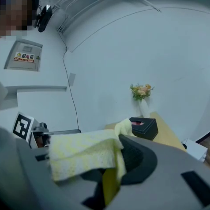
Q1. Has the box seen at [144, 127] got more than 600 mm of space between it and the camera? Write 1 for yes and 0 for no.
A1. 0

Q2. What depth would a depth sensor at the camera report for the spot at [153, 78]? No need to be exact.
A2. About 532 mm

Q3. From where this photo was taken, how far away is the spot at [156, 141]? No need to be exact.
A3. About 249 mm

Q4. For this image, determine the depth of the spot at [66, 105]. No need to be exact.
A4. About 938 mm

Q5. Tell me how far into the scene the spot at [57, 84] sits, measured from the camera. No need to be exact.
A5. About 847 mm

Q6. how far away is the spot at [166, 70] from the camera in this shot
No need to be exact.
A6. About 452 mm

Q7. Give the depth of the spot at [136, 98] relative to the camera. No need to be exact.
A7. About 523 mm

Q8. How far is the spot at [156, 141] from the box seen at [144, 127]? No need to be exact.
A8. About 105 mm

